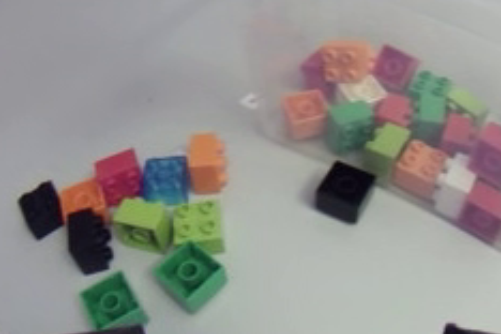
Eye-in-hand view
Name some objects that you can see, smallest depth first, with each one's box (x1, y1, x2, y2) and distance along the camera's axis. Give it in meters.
- orange toy brick: [319, 41, 375, 84]; 0.282 m
- green toy brick: [81, 272, 148, 330]; 0.283 m
- pink toy brick: [375, 94, 413, 128]; 0.287 m
- lime green toy brick: [113, 197, 171, 253]; 0.297 m
- green toy brick: [154, 242, 227, 313]; 0.299 m
- lime green toy brick: [173, 201, 225, 255]; 0.312 m
- lime green toy brick: [364, 124, 411, 180]; 0.315 m
- orange toy brick: [392, 139, 447, 199]; 0.317 m
- black toy brick: [19, 182, 62, 240]; 0.318 m
- lime green toy brick: [325, 101, 375, 154]; 0.326 m
- orange toy brick: [60, 178, 107, 221]; 0.326 m
- pink toy brick: [94, 148, 141, 208]; 0.326 m
- black toy brick: [315, 161, 375, 225]; 0.327 m
- orange toy brick: [186, 133, 227, 195]; 0.334 m
- orange toy brick: [283, 90, 328, 139]; 0.340 m

